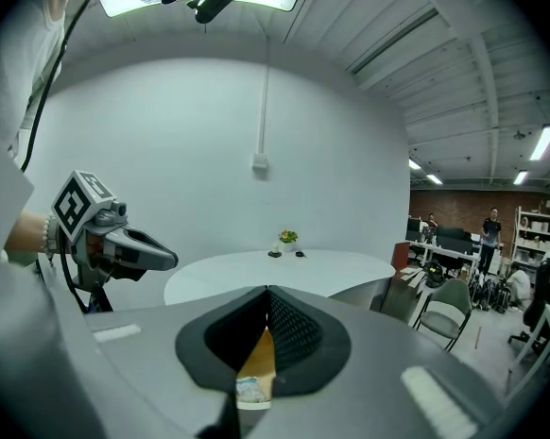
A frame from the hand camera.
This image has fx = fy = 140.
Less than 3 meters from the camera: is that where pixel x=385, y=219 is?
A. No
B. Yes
B.
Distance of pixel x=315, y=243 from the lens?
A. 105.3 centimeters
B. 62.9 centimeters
A.
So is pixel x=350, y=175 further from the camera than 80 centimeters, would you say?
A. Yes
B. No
A.
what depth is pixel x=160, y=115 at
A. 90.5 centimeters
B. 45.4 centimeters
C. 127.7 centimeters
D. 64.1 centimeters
D.
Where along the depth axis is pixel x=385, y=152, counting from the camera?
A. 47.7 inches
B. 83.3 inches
A.
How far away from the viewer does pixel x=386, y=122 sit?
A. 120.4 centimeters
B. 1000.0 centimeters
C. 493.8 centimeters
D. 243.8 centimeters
A.
